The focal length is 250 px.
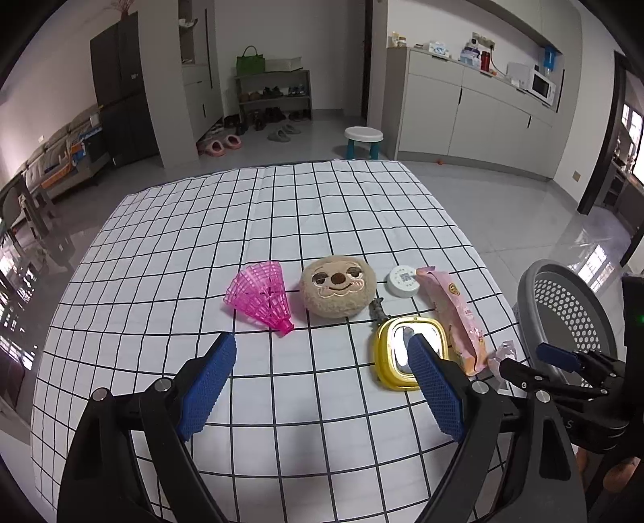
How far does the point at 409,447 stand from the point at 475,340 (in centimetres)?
11.7

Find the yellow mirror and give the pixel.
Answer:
[403, 354]

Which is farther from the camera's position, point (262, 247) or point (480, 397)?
point (262, 247)

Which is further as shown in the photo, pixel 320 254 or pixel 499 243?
pixel 499 243

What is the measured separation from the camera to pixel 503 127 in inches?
51.49

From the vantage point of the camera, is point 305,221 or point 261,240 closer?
point 261,240

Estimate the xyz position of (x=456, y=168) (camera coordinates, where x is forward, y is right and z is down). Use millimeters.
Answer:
(1571, 1024, -772)

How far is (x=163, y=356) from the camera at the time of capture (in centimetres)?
20.8

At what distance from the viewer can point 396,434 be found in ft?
0.544

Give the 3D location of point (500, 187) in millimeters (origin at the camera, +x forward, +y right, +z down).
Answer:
(1441, 1346, -621)

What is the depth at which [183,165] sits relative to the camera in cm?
164.1

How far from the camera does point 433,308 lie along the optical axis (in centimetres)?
25.0

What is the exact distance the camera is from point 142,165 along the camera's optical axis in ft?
6.015

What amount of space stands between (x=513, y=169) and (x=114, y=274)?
2.616m

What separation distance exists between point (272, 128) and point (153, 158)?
130.2 centimetres

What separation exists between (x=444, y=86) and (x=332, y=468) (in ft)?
5.943

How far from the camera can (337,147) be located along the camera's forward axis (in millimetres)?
1731

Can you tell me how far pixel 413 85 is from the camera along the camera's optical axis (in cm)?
111.5
